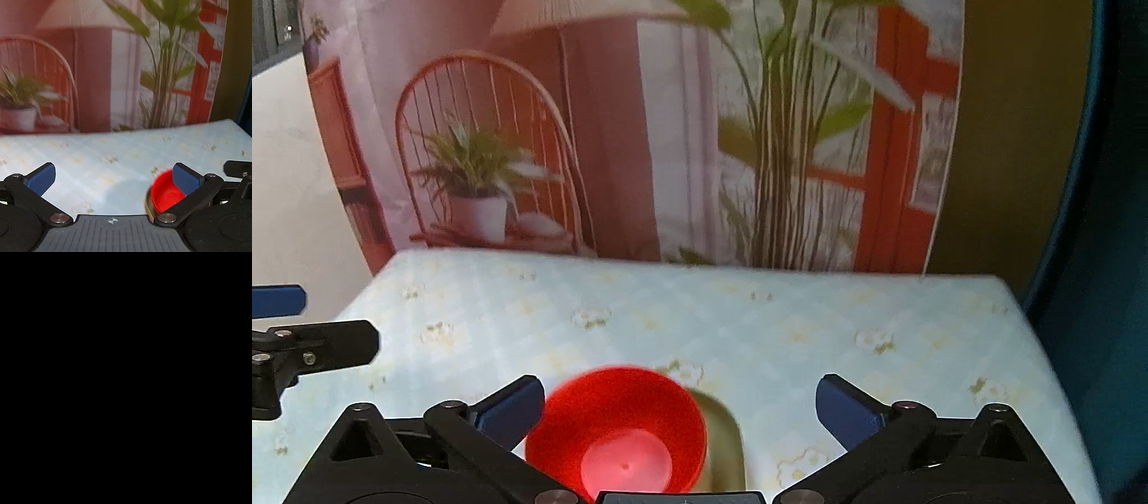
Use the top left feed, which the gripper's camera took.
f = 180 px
Compare the depth of the red bowl @ (165, 191) and pixel (197, 37); which is closer to the camera?
A) pixel (197, 37)
B) the red bowl @ (165, 191)
B
Which sits closer to the camera, pixel (192, 2) or pixel (206, 68), in this frame?
A) pixel (192, 2)
B) pixel (206, 68)
A
What's the camera's distance to pixel (51, 133)?
A) 15.9 cm
B) 128.2 cm
C) 31.9 cm
D) 64.0 cm
D
What's the distance from my viewpoint to pixel (203, 188)?
A) 4.1 cm
B) 8.5 cm
B
